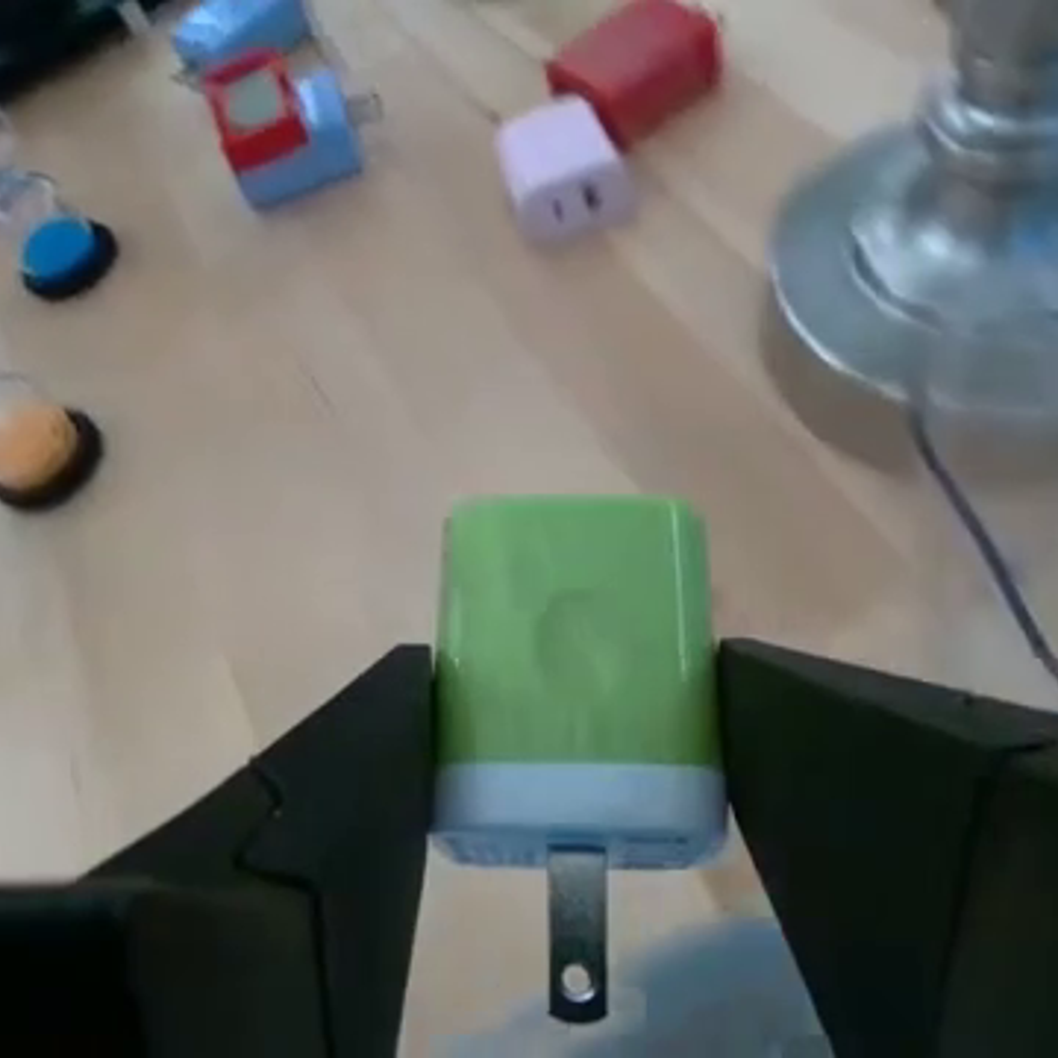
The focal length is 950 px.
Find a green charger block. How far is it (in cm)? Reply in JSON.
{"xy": [574, 642], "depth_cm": 10.3}
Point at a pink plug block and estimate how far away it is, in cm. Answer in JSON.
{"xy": [568, 177], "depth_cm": 34.4}
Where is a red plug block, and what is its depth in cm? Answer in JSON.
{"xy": [639, 63], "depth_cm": 36.5}
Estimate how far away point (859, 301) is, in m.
0.27
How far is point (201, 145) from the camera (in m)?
0.47
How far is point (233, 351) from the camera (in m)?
0.38
